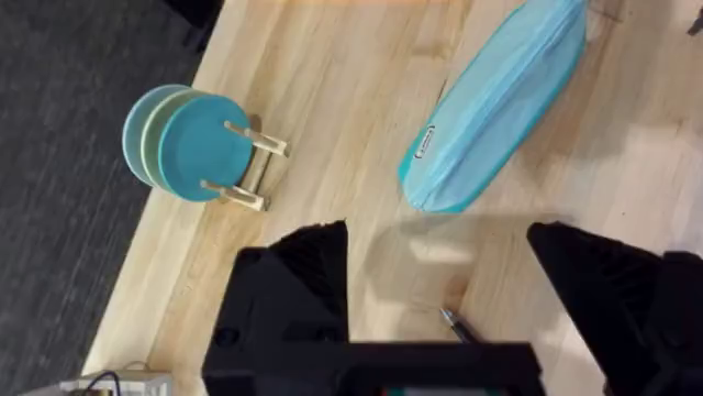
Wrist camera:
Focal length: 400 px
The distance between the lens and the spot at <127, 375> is 18 in.
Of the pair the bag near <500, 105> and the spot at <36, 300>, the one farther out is the spot at <36, 300>.
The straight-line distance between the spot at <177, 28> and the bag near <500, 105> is 68 in.
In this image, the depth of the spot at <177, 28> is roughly 66 in.
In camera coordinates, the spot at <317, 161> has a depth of 18 in.
